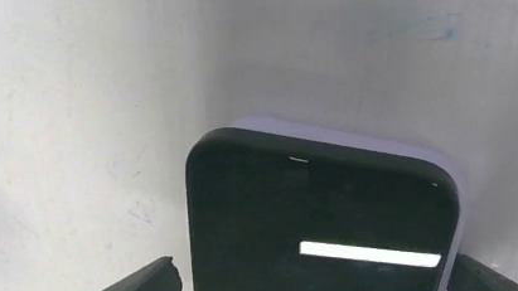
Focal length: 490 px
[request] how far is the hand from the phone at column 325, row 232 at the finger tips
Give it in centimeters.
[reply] 1.8 centimeters
